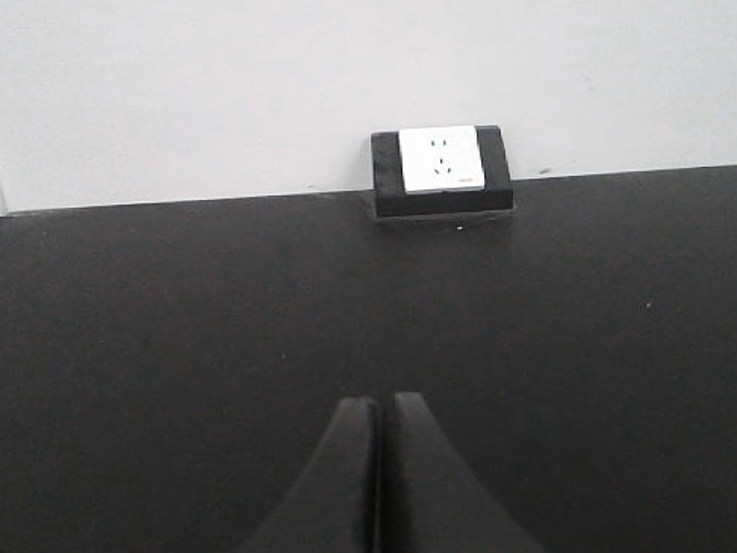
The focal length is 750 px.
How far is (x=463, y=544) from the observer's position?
0.076m

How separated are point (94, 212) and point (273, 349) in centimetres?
39.1

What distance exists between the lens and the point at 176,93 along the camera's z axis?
82.5 centimetres

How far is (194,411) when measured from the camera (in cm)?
51.9

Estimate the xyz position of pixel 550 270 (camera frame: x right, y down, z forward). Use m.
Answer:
(0.163, -0.006, 0.672)

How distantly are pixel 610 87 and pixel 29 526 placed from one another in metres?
0.712

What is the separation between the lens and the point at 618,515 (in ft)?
1.354

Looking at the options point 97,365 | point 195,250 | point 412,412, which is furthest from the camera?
point 195,250

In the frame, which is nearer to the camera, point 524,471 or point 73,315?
point 524,471

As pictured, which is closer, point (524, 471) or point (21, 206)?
point (524, 471)

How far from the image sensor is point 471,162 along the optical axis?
2.651ft

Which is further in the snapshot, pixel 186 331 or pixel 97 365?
pixel 186 331

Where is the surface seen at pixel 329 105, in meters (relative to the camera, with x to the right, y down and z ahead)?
(-0.045, -0.193, 0.837)

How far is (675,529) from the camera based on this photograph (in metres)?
0.401

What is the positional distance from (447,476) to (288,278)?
0.605 metres

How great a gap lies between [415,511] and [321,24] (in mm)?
774

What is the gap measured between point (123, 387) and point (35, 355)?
9.8 centimetres

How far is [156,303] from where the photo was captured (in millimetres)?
662

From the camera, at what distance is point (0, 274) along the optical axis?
0.733m

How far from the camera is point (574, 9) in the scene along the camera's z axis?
79.8cm

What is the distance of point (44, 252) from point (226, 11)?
0.313 metres

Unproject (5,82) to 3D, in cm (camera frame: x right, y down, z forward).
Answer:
(-39.2, -21.0, 81.3)

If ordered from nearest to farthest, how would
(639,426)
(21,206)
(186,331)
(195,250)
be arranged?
1. (639,426)
2. (186,331)
3. (195,250)
4. (21,206)
